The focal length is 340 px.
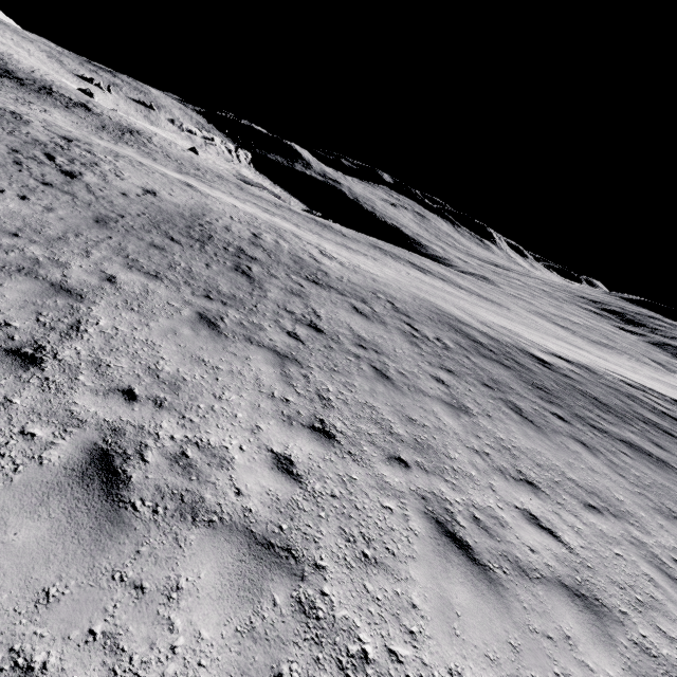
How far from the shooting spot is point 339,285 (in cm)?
1382

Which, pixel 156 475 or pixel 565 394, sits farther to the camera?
pixel 565 394

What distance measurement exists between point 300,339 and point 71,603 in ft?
20.0

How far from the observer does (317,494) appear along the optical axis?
419 centimetres

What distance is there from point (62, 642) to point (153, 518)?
0.99 meters

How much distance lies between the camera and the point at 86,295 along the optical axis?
6238mm

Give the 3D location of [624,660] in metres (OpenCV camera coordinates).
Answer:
(3.12, 3.51, 3.69)

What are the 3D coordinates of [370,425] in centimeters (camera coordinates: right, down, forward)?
(58, 156, 604)

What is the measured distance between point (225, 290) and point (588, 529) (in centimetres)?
912

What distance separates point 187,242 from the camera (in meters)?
11.1

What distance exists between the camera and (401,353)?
32.1ft

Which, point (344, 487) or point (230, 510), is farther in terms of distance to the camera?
point (344, 487)

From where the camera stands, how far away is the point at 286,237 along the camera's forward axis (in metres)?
19.1

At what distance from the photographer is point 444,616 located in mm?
3385

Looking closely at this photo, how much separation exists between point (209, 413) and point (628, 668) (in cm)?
564

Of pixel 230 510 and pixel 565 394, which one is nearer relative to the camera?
pixel 230 510

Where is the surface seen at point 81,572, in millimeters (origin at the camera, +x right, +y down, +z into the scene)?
(-1974, 1803, 2605)

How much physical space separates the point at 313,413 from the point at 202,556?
9.48 feet

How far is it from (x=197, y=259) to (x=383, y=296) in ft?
26.0

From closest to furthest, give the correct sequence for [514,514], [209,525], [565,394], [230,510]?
[209,525] → [230,510] → [514,514] → [565,394]

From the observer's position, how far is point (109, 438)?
149 inches

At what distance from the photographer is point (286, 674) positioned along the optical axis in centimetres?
251

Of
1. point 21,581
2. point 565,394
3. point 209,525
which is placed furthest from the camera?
point 565,394
